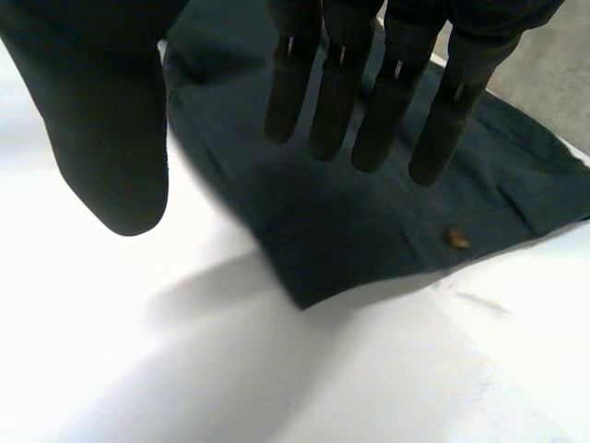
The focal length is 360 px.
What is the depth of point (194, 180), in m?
0.25
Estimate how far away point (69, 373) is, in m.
0.16
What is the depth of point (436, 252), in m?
0.25
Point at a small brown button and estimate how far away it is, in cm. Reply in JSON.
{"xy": [454, 238], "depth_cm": 26.7}
